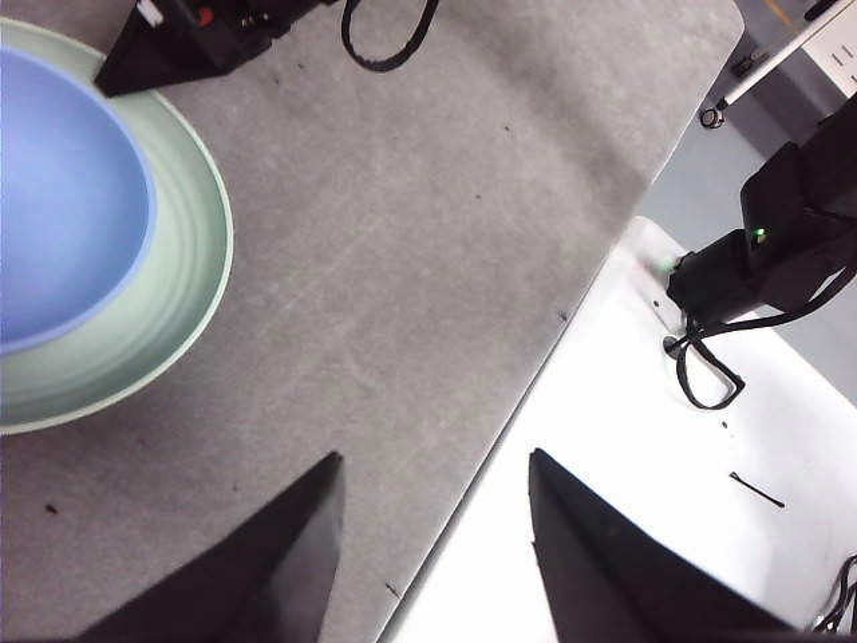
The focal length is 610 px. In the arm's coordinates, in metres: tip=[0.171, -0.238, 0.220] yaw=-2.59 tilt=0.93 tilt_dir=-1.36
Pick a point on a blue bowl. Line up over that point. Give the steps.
Blue bowl: at (75, 181)
Where the gripper would land: (264, 576)
Error right in the picture ≈ -0.118 m
Error up in the picture ≈ 0.169 m
Picture right, in the arm's axes = (cos(yaw), sin(yaw)) = (cos(-2.59), sin(-2.59)) = (-0.852, -0.524)
Picture up, in the arm's axes = (-sin(yaw), cos(yaw)) = (0.524, -0.852)
Move = error right × picture right + error up × picture up = -0.118 × (-0.852, -0.524) + 0.169 × (0.524, -0.852) = (0.189, -0.082) m
Goal = tip + move = (0.171, -0.238) + (0.189, -0.082) = (0.360, -0.320) m
Length of the move = √(0.189² + (-0.082)²) = 0.206 m
Lined up to begin with (within 0.02 m)? 0.206 ≥ 0.02, so no
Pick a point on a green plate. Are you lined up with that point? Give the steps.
Green plate: at (55, 382)
Where the gripper would land: (264, 576)
Error right in the picture ≈ -0.101 m
Error up in the picture ≈ 0.072 m
Picture right, in the arm's axes = (cos(yaw), sin(yaw)) = (cos(-2.59), sin(-2.59)) = (-0.852, -0.524)
Picture up, in the arm's axes = (-sin(yaw), cos(yaw)) = (0.524, -0.852)
Move = error right × picture right + error up × picture up = -0.101 × (-0.852, -0.524) + 0.072 × (0.524, -0.852) = (0.124, -0.008) m
Goal = tip + move = (0.171, -0.238) + (0.124, -0.008) = (0.295, -0.246) m
Length of the move = √(0.124² + (-0.008)²) = 0.124 m
Lined up (within 0.02 m)? 0.124 ≥ 0.02, so no
